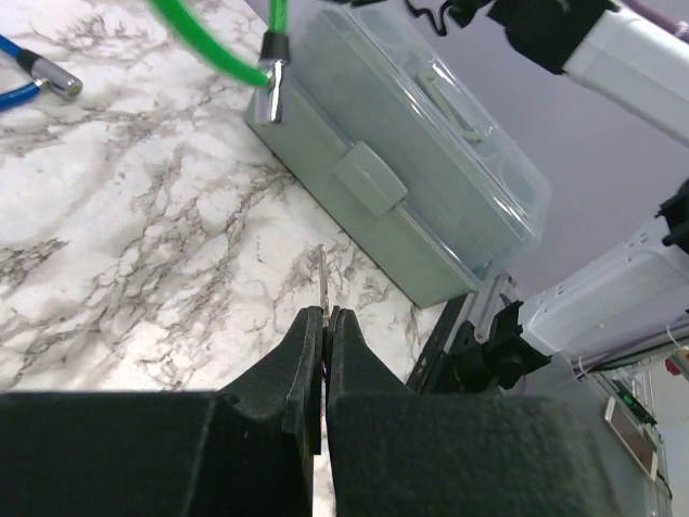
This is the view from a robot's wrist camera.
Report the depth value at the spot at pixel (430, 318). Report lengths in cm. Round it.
About 66 cm
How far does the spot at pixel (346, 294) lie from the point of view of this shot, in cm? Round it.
About 58 cm
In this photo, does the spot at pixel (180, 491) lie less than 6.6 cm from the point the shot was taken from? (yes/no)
Yes
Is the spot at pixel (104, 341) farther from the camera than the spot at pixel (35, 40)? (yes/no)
No
